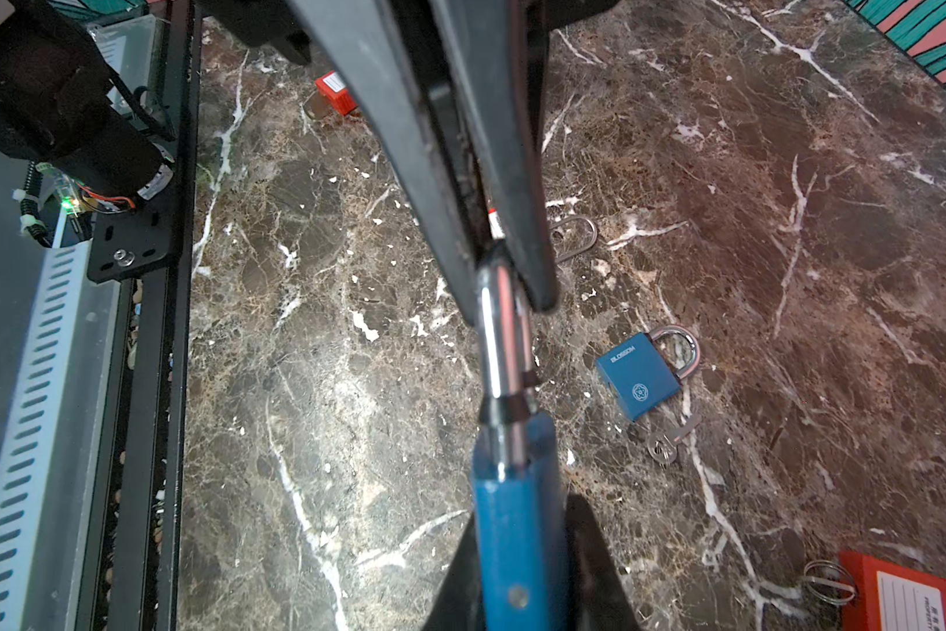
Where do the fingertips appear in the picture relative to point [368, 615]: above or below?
above
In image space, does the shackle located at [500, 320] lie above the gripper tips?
yes
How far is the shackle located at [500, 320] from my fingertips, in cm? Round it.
6
